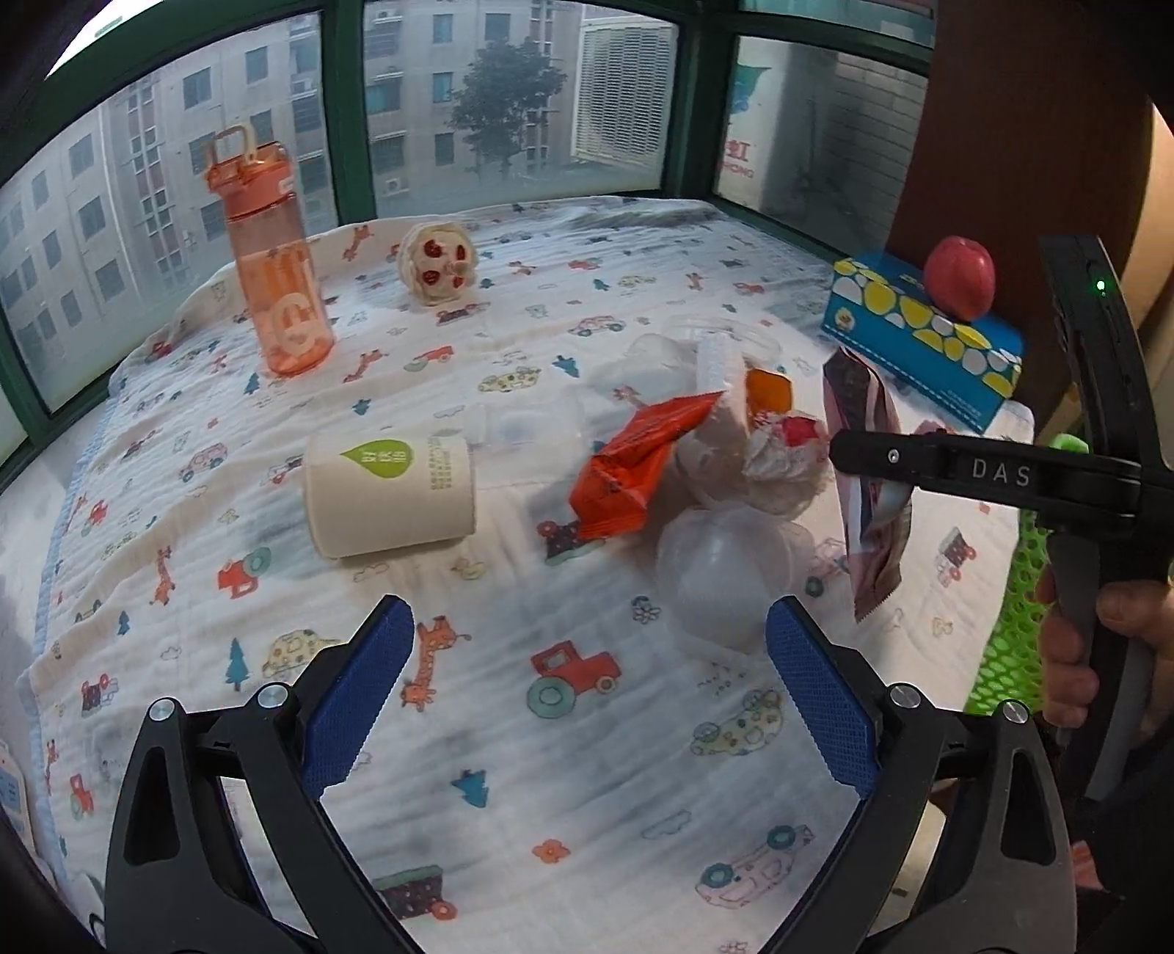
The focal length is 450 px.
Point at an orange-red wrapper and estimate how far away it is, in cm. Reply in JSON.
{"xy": [613, 492], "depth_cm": 22.0}
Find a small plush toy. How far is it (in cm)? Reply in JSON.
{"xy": [438, 256], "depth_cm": 38.6}
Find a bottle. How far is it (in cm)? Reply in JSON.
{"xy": [254, 183], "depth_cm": 21.6}
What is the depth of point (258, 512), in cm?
24.5
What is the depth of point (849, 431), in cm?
16.8
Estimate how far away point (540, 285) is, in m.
0.463
